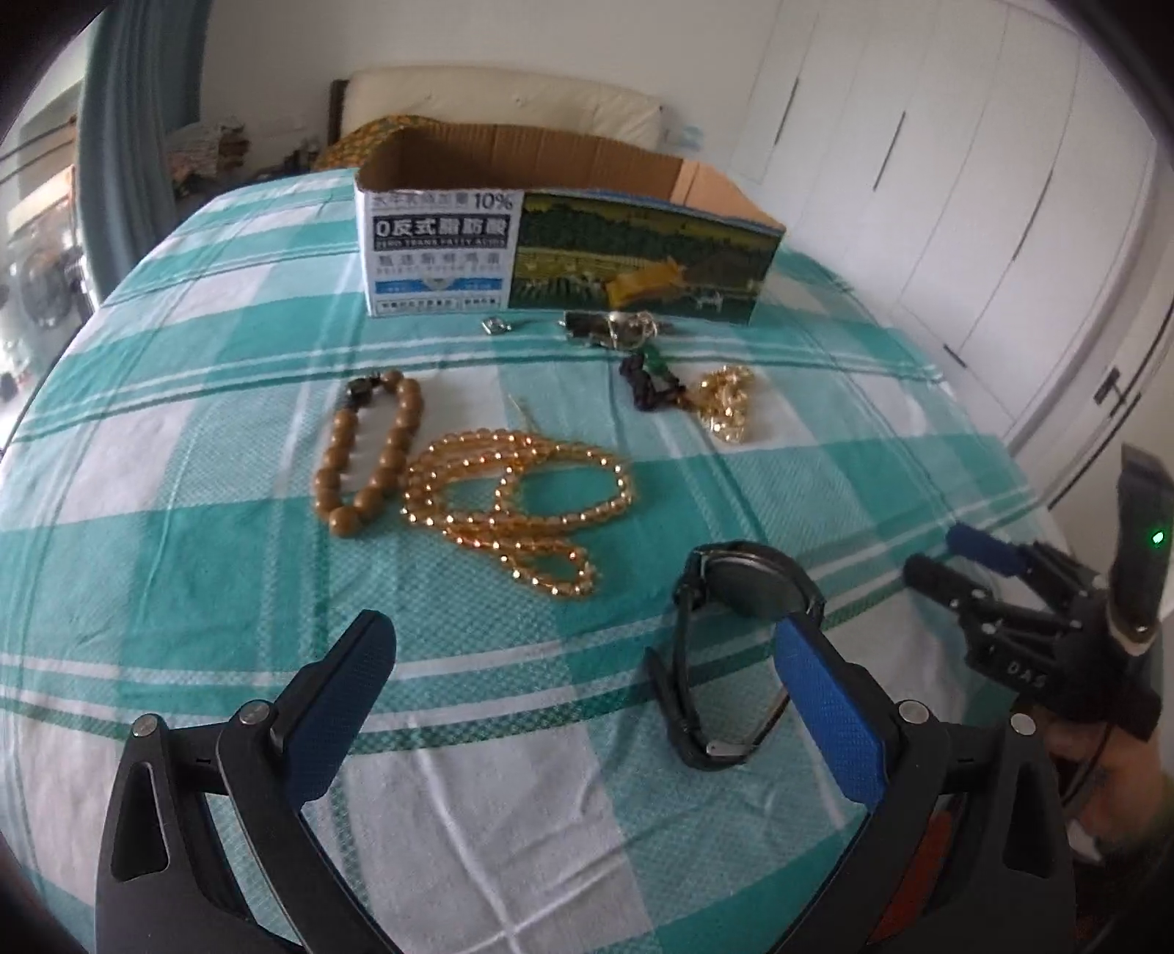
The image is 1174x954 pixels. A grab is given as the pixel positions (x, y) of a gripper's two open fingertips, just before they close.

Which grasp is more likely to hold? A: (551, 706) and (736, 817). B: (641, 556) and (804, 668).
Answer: B

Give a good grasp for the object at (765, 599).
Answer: [[637, 580], [798, 674]]

